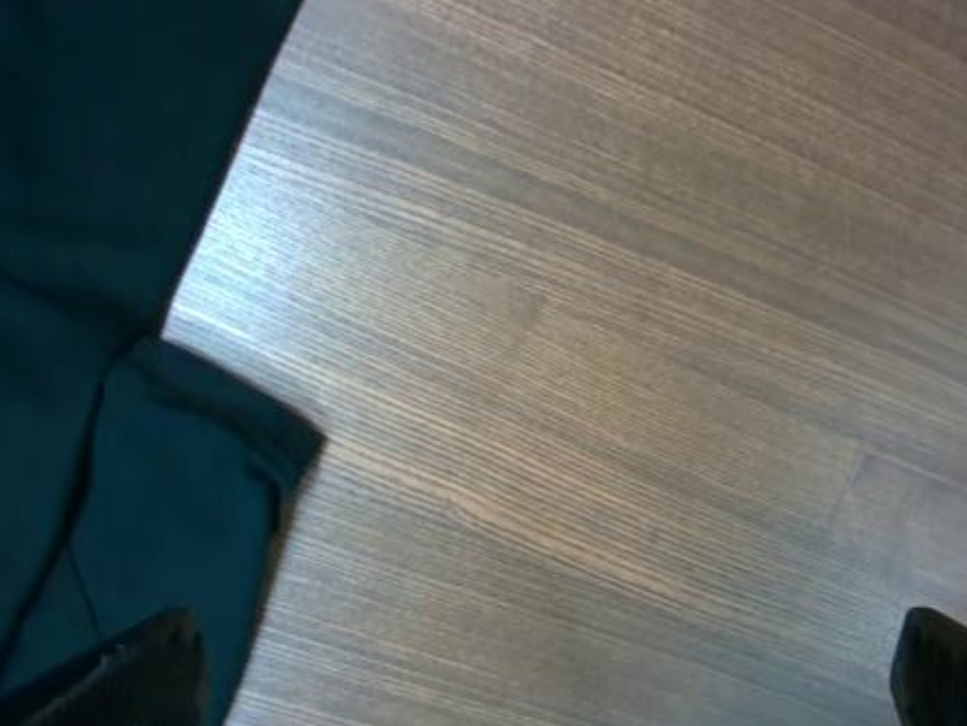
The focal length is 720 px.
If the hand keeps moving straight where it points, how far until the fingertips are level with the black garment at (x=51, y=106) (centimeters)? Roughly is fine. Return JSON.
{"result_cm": 21}
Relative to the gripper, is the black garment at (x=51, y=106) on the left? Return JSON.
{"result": true}
